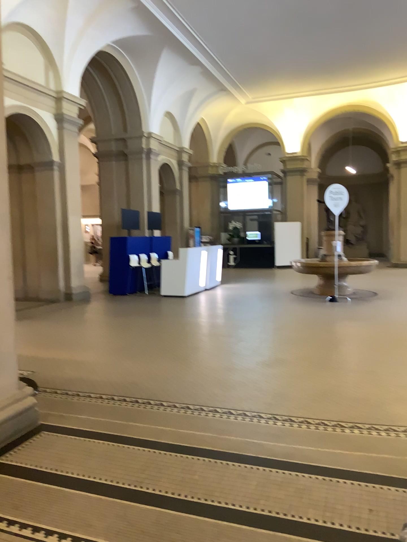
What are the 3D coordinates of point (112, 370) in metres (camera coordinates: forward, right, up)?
(4.67, -0.93, -1.09)

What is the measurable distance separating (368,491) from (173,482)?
3.61ft

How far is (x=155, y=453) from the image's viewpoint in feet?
9.93

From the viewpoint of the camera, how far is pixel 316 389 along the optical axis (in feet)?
13.5

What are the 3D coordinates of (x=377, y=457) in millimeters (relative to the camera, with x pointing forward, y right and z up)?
(2873, 1111, -1224)

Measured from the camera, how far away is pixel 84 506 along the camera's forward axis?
2.43 metres

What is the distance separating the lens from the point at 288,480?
8.71 ft

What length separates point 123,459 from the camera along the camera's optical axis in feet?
9.65

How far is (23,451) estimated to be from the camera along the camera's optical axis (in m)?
3.08

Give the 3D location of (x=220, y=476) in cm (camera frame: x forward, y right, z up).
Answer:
(272, 11, -127)

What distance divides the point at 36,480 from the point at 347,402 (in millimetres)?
2482

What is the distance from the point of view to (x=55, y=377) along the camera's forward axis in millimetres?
4492

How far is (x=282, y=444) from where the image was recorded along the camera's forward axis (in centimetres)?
311

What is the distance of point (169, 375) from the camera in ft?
15.0

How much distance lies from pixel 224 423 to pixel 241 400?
493 mm
